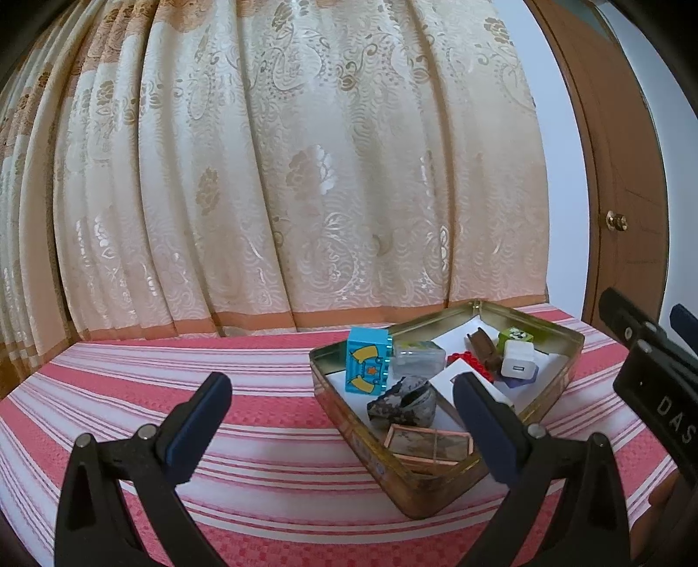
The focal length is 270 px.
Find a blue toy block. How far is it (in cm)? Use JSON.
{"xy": [366, 366], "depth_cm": 25.3}
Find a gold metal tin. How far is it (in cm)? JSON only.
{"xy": [436, 488], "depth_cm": 11.6}
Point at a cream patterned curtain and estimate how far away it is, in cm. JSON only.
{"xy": [284, 174], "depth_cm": 38.3}
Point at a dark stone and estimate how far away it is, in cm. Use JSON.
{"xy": [403, 403], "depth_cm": 20.3}
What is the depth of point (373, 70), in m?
0.33
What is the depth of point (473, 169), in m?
0.35
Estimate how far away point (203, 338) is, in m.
0.45
